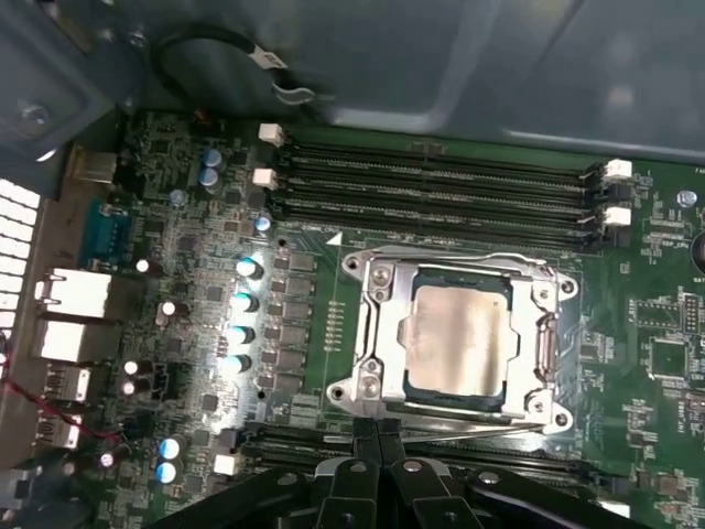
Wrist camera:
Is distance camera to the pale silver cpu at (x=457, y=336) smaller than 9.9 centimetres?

no

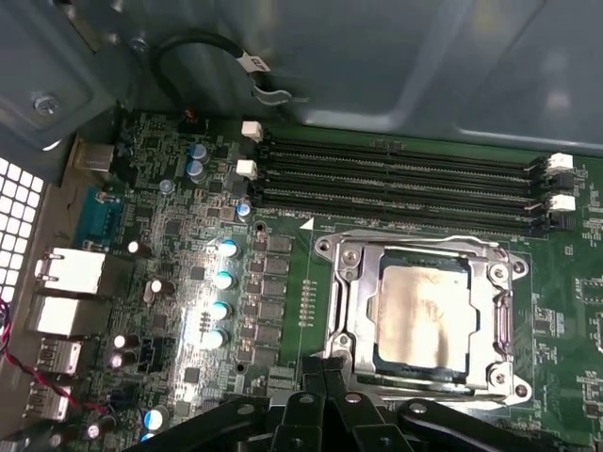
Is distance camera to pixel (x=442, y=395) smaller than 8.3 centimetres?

no

